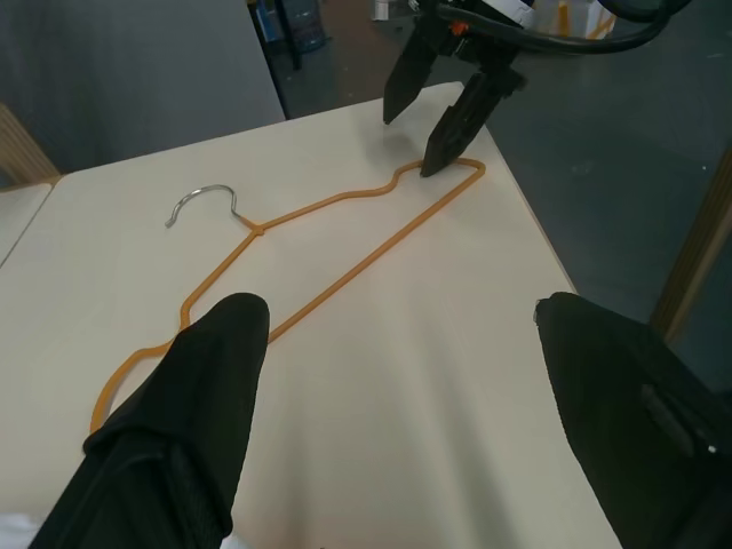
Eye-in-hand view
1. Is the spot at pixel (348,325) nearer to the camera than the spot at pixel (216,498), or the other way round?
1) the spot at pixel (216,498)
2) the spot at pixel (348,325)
1
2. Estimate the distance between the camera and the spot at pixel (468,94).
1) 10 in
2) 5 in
1
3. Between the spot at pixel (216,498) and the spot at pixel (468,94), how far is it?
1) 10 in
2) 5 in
1
